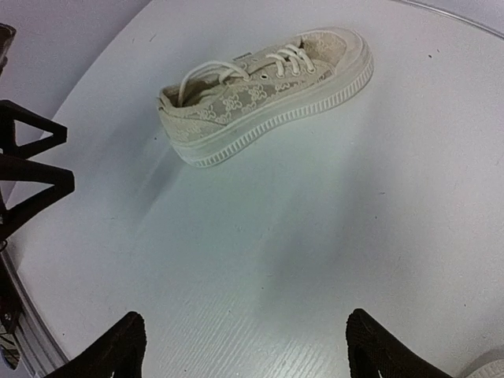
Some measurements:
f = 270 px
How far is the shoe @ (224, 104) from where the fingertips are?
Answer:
0.198 metres
